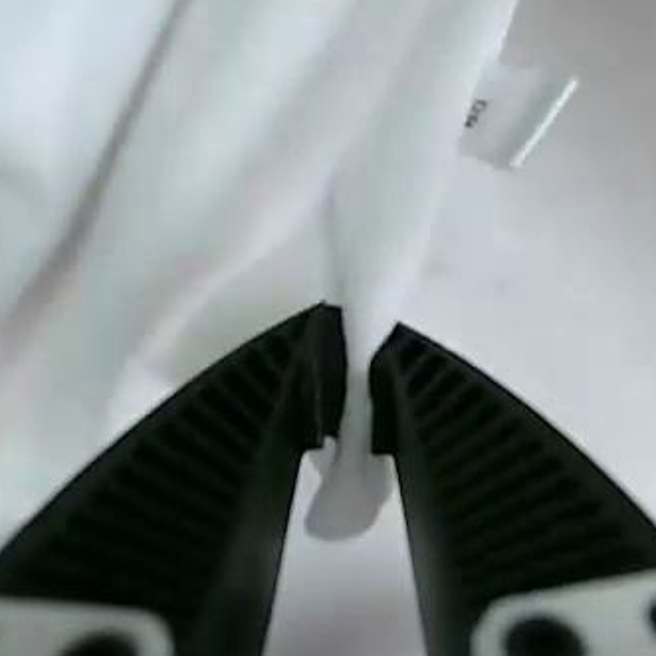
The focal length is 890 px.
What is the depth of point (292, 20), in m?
0.153
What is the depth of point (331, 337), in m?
0.118
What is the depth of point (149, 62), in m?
0.160
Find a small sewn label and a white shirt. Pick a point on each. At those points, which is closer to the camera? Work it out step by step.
Small sewn label: at (520, 111), depth ≈ 18.3 cm
White shirt: at (62, 30), depth ≈ 15.8 cm
Compare the depths: 15.8 < 18.3
Answer: white shirt
